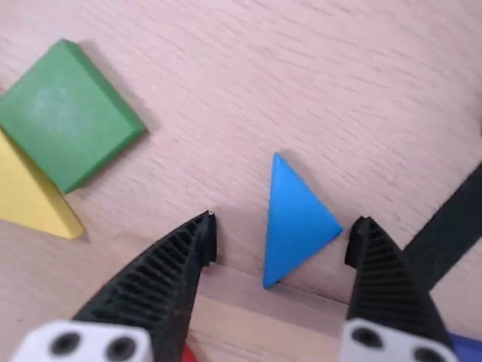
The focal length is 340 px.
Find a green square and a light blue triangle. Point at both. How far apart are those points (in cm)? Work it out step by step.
Green square: pixel (64, 113), depth ≈ 11.0 cm
Light blue triangle: pixel (302, 225), depth ≈ 11.6 cm
Difference across the image ≈ 8.6 cm
Depth difference = 11.6 - 11.0 = 0.6 cm
Straight-line distance = √(difference across the image² + depth difference²) = √(8.6² + 0.6²) = 8.6 cm
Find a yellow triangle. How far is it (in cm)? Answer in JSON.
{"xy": [32, 204], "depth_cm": 11.8}
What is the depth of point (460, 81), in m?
0.11
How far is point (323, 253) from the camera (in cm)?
12.5
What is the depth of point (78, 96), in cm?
10.8
